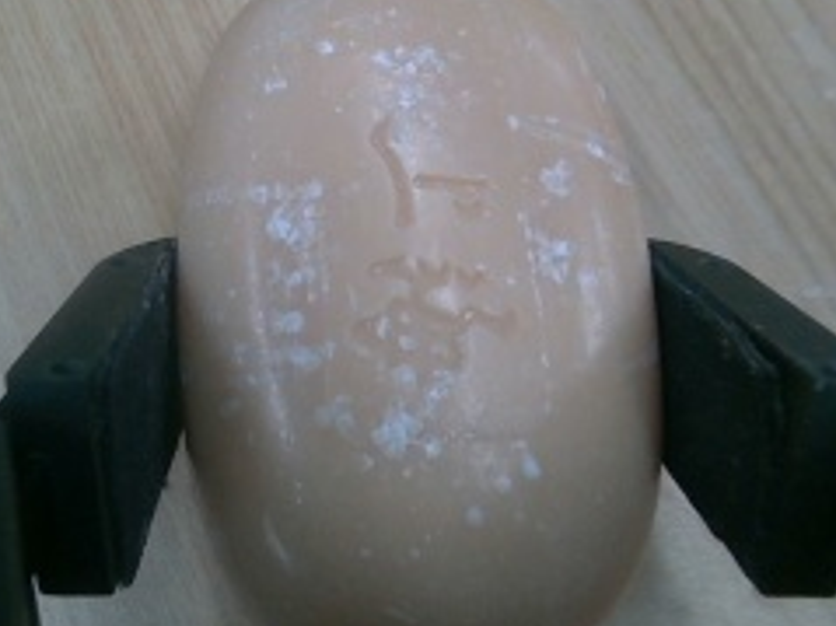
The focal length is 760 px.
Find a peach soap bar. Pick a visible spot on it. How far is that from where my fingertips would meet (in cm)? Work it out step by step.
Where the fingertips would meet: at (408, 299), depth ≈ 11.2 cm
Peach soap bar: at (418, 354), depth ≈ 7.6 cm
Ahead = object depth − fingertip depth = 7.6 − 11.2 = -3.6 cm
Right of the fingertips ≈ -0.2 cm
Down from the fingertips ≈ 0.3 cm
Straight-line distance = √(ahead² + right² + down²) = √((-3.6)² + (-0.2)² + 0.3²) = 3.6 cm
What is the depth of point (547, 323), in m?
0.08
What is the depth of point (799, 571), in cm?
7.1
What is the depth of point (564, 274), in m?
0.08
